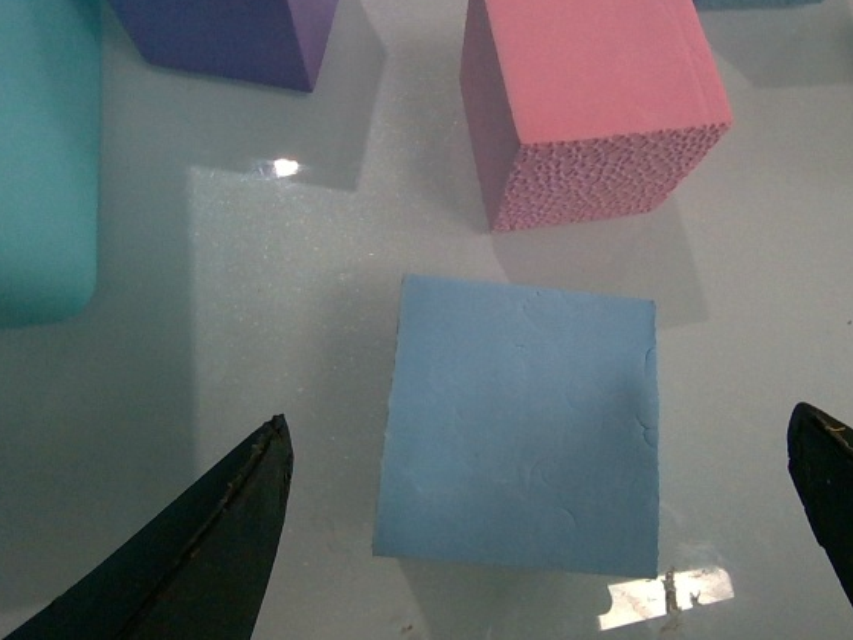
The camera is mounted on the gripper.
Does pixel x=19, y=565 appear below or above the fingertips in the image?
below
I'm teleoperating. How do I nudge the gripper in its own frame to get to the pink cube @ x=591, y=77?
right 0.023 meters, up 0.037 meters, forward 0.084 meters
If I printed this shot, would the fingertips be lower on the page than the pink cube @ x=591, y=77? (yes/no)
yes
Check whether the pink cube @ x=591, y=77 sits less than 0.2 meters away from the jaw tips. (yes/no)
yes
